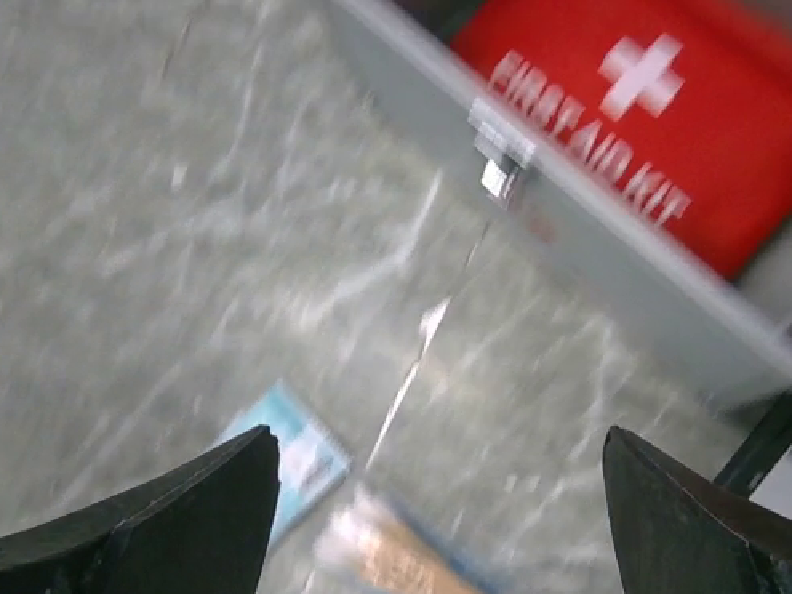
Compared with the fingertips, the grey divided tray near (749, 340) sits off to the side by 92 mm right.
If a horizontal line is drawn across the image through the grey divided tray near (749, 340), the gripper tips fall below it.
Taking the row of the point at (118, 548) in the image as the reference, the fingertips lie above it.
